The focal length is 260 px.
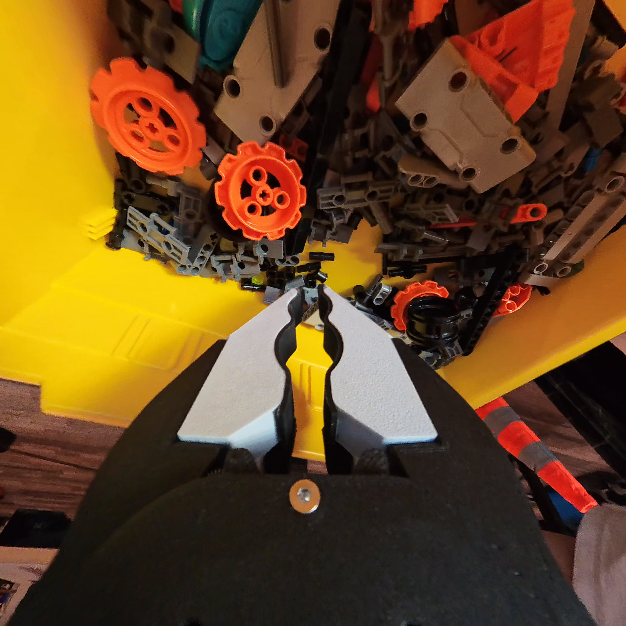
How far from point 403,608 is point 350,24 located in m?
0.14

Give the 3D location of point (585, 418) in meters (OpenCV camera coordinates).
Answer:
(0.550, 0.213, 0.531)

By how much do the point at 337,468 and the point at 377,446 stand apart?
0.10 m

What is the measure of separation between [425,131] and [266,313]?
3.93 inches

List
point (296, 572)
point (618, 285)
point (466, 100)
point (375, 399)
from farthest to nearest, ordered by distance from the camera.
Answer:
point (618, 285) → point (466, 100) → point (375, 399) → point (296, 572)

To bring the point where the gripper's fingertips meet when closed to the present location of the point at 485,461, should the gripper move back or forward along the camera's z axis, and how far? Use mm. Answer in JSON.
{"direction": "back", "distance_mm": 94}

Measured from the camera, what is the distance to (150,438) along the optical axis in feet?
0.21

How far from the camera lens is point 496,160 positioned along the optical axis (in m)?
0.11

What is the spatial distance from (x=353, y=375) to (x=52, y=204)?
133mm

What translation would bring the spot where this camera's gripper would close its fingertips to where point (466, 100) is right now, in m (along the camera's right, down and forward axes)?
(0.057, -0.063, -0.057)

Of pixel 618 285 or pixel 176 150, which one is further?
pixel 618 285

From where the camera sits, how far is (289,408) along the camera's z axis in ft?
0.25

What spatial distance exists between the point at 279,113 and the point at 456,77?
0.07m

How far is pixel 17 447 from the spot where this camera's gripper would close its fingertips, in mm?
3174

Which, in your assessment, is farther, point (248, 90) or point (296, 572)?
point (248, 90)

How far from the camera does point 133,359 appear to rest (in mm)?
121

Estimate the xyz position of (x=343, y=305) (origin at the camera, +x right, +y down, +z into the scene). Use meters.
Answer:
(0.013, -0.003, 0.115)

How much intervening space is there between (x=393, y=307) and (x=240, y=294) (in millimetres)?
104

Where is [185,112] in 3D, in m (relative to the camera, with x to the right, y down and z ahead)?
(-0.051, -0.080, 0.105)

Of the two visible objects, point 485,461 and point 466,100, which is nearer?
point 485,461

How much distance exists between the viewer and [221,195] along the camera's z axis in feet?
0.37

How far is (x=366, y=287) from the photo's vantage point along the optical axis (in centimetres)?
18.7

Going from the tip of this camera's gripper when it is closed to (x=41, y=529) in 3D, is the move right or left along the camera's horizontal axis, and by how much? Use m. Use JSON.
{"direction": "left", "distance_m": 0.855}

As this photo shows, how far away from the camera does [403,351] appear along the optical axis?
0.09m

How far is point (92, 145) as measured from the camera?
0.11 meters

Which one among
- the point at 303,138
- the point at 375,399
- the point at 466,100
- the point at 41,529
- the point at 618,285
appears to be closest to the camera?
the point at 375,399

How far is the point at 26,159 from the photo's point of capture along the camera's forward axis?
8.7 centimetres
